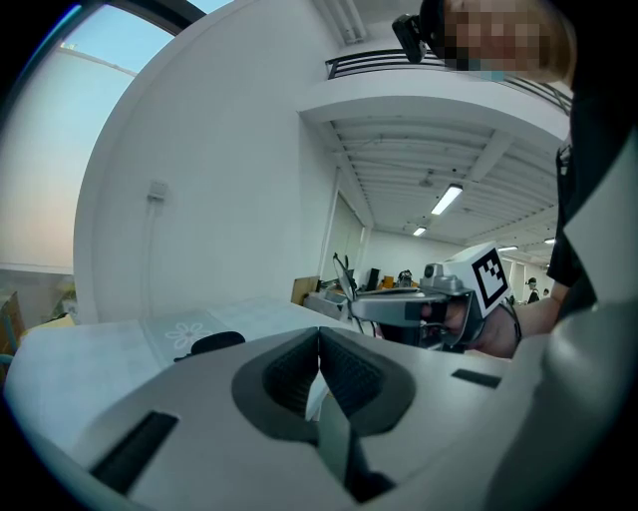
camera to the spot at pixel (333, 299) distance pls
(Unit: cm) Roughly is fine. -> It's roughly 196 centimetres from the lens.
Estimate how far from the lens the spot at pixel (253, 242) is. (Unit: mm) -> Looks like 1008 millimetres.
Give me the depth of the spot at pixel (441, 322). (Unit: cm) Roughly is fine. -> The spot at pixel (441, 322) sits about 13 centimetres away.
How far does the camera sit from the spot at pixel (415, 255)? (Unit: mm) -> It's roughly 3698 millimetres from the lens.
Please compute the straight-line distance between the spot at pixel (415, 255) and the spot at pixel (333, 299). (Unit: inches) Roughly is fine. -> I'd say 120 inches.
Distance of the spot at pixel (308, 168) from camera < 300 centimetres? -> Yes.
